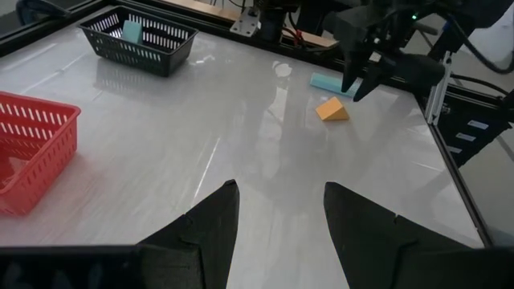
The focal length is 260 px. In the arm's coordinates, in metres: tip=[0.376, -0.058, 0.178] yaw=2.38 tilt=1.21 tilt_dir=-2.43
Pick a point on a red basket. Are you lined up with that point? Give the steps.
Red basket: at (38, 121)
Where the gripper would land if it went straight down: below the picture
Gap right in the picture: about -0.218 m
Gap up in the picture: about 0.154 m
Picture right, in the arm's axes = (cos(yaw), sin(yaw)) = (cos(2.38), sin(2.38)) = (-0.724, 0.690)
Picture up, in the arm's axes = (-sin(yaw), cos(yaw)) = (-0.690, -0.724)
Move = gap right * picture right + gap up * picture up = -0.218 * (-0.724, 0.690) + 0.154 * (-0.690, -0.724) = (0.052, -0.262) m
Target = tip + move = (0.376, -0.058) + (0.052, -0.262) = (0.428, -0.320) m
Distance to move = sqrt(0.052^2 + (-0.262)^2) = 0.267 m
Lined up (within 0.02 m)? 0.267 >= 0.02, so no
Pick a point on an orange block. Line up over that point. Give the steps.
Orange block: at (331, 111)
Where the gripper would land if it went straight down: below the picture
Gap right in the picture: about 0.149 m
Gap up in the picture: about 0.303 m
Picture right, in the arm's axes = (cos(yaw), sin(yaw)) = (cos(2.38), sin(2.38)) = (-0.724, 0.690)
Picture up, in the arm's axes = (-sin(yaw), cos(yaw)) = (-0.690, -0.724)
Move = gap right * picture right + gap up * picture up = 0.149 * (-0.724, 0.690) + 0.303 * (-0.690, -0.724) = (-0.317, -0.117) m
Target = tip + move = (0.376, -0.058) + (-0.317, -0.117) = (0.059, -0.175) m
Distance to move = sqrt((-0.317)^2 + (-0.117)^2) = 0.338 m
Lined up before the move (within 0.02 m)? 0.338 >= 0.02, so no
